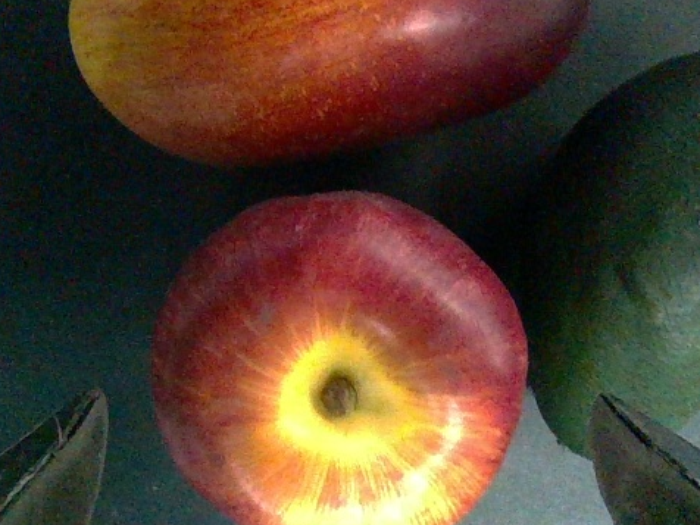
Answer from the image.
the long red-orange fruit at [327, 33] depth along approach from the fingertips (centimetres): 4.3
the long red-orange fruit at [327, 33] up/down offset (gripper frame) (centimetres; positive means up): 5.5
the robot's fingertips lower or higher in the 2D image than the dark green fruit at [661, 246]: lower
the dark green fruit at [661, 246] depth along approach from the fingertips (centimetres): 2.4
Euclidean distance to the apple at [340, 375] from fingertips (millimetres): 7
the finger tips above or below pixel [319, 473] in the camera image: above
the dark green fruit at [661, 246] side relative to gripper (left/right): right
